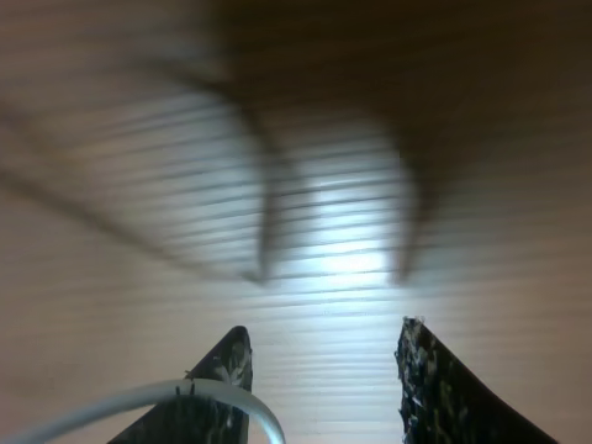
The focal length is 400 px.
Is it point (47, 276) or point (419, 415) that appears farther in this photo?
point (47, 276)

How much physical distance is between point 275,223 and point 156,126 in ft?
0.112

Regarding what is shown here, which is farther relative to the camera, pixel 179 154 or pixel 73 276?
pixel 73 276

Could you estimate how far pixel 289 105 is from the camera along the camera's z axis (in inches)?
3.19

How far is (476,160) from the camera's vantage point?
0.083 m

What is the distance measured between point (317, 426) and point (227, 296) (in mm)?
67

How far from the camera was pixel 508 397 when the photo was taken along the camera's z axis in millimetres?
125

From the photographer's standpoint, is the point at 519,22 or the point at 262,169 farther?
the point at 262,169

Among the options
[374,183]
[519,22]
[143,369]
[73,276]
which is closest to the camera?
[519,22]

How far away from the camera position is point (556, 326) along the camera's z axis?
107 mm

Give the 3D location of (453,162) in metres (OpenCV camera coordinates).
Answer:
(0.034, -0.013, 0.084)

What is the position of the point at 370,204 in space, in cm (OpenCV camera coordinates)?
(1.7, -0.4, 9.2)

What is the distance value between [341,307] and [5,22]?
0.319ft

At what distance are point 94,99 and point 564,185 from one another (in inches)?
4.02

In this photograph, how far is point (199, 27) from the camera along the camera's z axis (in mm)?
75

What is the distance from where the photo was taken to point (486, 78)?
0.243ft

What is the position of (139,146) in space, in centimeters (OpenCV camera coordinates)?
(-3.4, -1.7, 9.0)

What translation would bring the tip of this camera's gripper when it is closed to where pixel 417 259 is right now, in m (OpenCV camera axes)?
(0.026, -0.025, 0.004)

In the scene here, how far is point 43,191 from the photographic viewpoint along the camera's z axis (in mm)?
99

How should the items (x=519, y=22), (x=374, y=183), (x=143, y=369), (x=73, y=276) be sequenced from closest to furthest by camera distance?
(x=519, y=22)
(x=374, y=183)
(x=73, y=276)
(x=143, y=369)

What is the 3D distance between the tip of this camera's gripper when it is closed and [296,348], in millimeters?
28

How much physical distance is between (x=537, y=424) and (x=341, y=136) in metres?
0.124

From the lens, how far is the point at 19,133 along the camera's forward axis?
0.091m

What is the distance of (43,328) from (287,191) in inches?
3.69

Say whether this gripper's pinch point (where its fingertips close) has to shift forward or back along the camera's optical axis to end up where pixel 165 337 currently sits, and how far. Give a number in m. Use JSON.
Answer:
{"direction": "forward", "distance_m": 0.030}

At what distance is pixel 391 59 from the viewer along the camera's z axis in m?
0.074

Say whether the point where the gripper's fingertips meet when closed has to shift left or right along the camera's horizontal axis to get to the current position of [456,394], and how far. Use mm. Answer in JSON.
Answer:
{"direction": "right", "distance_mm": 22}
